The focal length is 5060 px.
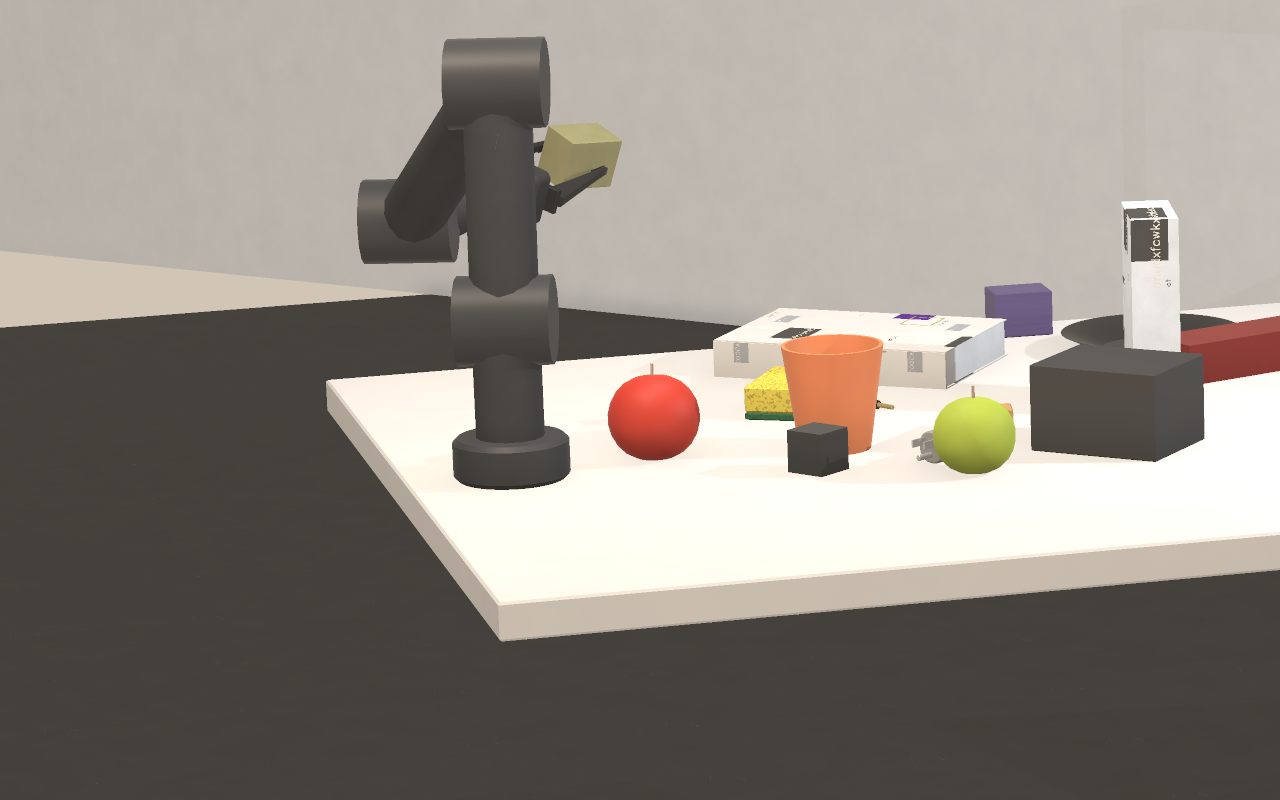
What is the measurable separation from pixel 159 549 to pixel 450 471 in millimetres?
3038

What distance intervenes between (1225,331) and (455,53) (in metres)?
0.787

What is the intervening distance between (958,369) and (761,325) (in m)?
0.207

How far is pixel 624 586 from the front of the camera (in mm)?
3765

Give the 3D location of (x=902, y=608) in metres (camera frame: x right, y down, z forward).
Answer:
(0.346, 0.274, 6.666)

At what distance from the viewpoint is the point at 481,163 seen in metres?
4.065

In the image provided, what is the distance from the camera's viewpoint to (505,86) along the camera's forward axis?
404.3 centimetres

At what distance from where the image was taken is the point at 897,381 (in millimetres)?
4422

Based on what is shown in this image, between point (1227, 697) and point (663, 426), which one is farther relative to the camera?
point (1227, 697)

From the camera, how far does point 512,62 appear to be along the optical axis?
4.045 m

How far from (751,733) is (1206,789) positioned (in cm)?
59.9

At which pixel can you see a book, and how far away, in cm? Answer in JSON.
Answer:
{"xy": [904, 337], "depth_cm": 446.7}

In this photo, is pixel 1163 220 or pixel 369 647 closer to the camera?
pixel 1163 220

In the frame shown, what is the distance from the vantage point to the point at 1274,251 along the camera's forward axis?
7930mm

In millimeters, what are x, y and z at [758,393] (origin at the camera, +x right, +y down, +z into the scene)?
(101, -6, 4306)

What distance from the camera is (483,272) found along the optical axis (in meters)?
4.078

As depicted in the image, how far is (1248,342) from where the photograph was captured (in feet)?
14.443

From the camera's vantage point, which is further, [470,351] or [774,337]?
[774,337]
